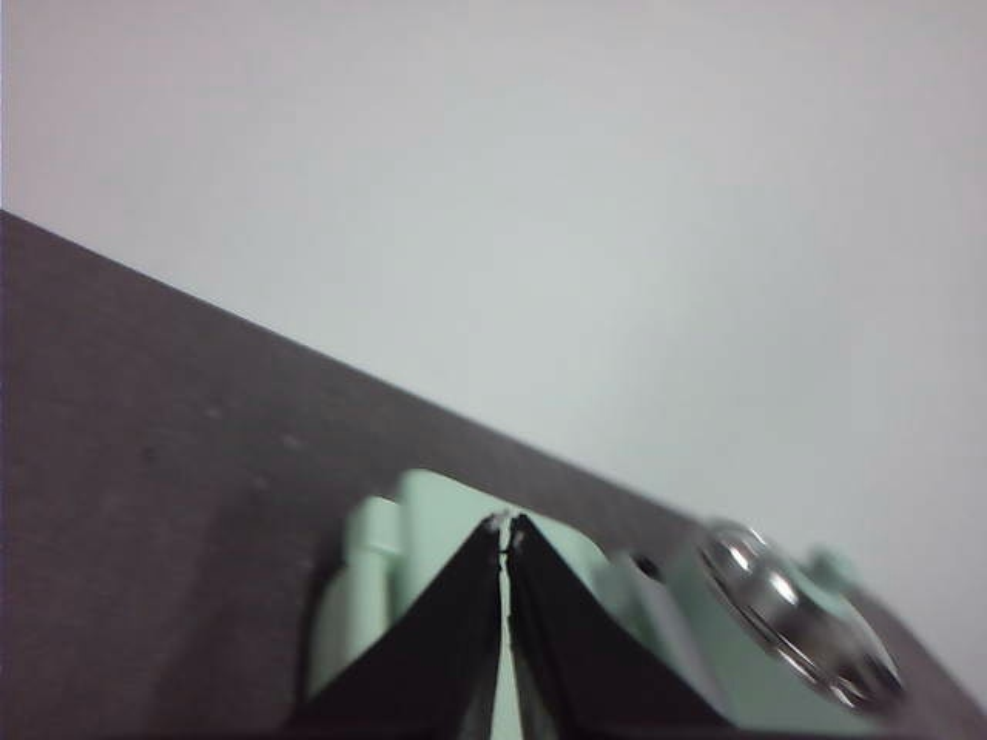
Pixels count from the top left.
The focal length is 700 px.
Prompt: teleop check: sideways distance from claw to the lid?
Response: Right: 18.9 cm

Prompt: If the gripper moves 10 cm in the direction it points, is it still short of the lid, or not?
Response: Yes

Prompt: Going by the picture from the wrist, should the gripper shift up or shift down to point at the lid?
Response: Down

